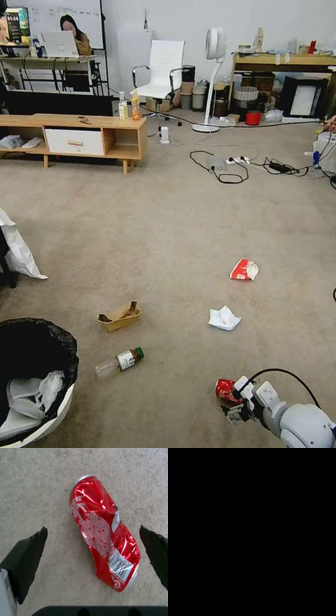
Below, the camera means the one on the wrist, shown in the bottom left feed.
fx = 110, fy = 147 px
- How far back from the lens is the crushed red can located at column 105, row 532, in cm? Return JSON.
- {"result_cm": 13.5}
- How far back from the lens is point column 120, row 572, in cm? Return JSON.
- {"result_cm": 13.7}
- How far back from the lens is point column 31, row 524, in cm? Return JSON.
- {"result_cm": 17.2}
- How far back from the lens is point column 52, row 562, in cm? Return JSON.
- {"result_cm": 16.9}
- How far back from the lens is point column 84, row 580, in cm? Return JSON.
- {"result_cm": 17.4}
